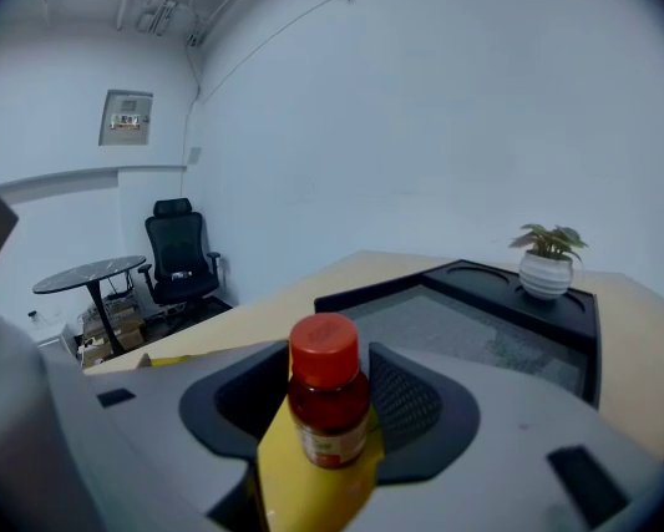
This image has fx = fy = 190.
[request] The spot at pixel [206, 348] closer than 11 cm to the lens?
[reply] Nope.
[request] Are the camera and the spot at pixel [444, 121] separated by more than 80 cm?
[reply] Nope.
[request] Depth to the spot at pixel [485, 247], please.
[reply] 54.0 cm.
